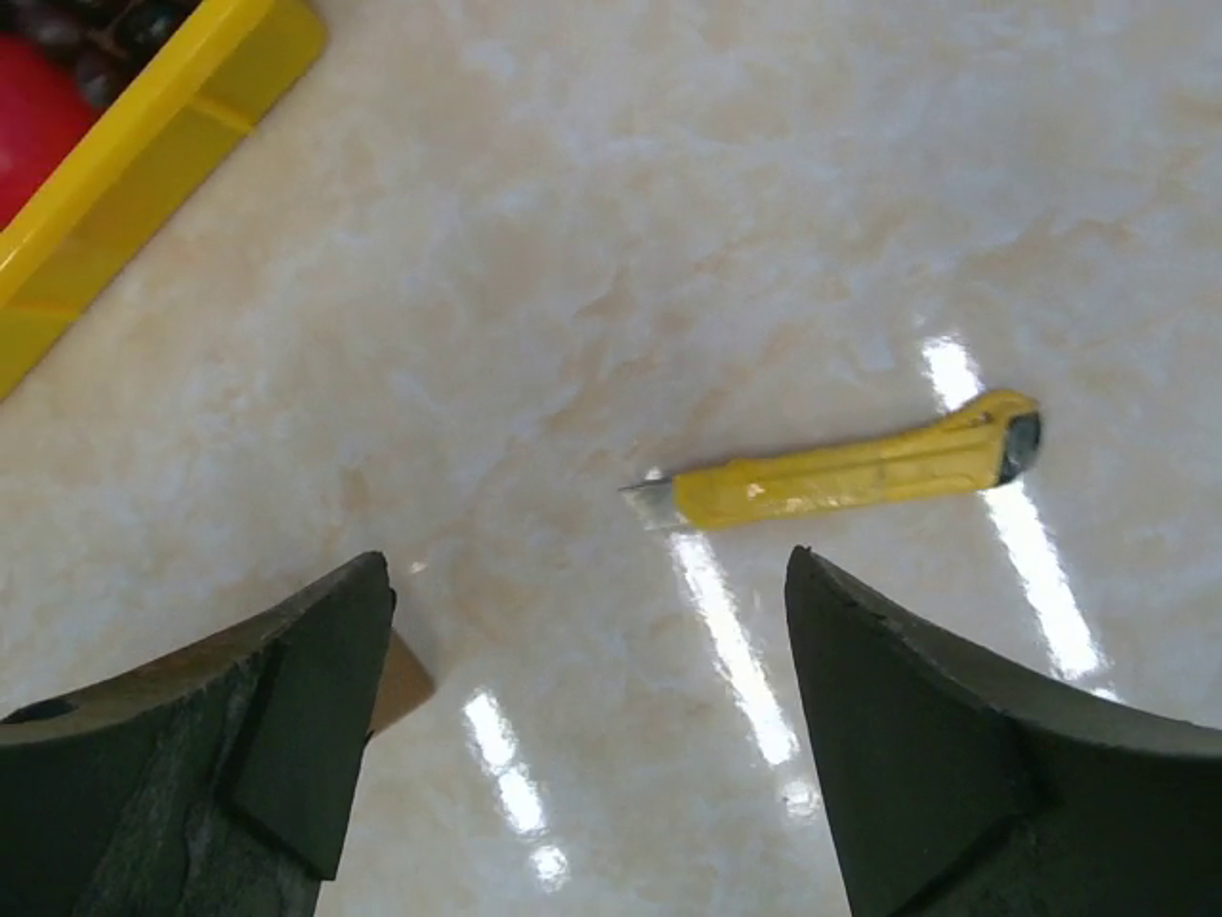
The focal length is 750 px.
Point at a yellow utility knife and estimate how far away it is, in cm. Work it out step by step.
Pixel: (974, 449)
Endpoints: (650, 528), (1038, 427)
Apparent size = √((1038 − 650)² + (528 − 427)²) = 401 px
True size ≈ 14.2 cm
Distance = focal length × true size / apparent size = 750 × 14.2 / 401 = 26.6 cm
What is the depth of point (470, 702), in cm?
32.3
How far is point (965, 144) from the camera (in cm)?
25.9
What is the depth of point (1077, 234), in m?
0.253
